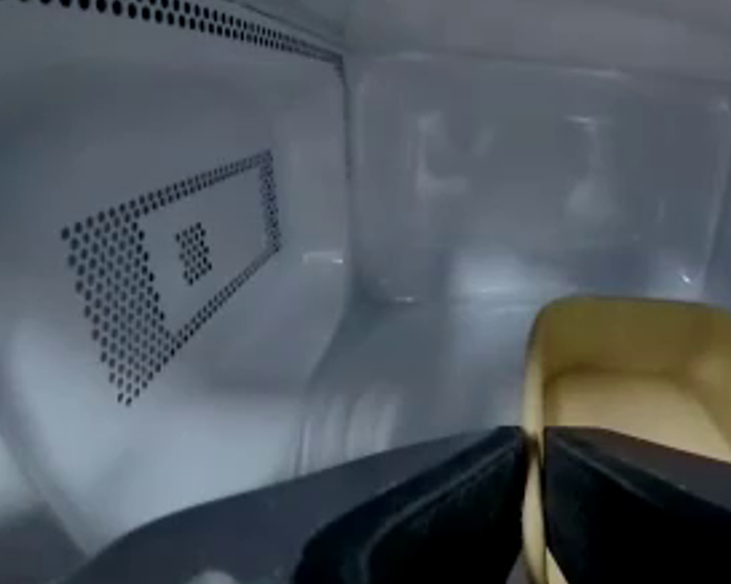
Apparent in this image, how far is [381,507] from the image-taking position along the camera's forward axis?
7.3cm

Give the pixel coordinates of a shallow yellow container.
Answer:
(713, 381)

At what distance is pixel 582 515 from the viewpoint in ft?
0.262

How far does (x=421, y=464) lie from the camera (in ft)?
0.280

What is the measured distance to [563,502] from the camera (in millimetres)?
88

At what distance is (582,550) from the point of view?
0.080 meters

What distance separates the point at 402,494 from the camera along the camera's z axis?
2.97 inches

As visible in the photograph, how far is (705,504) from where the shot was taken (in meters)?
0.049
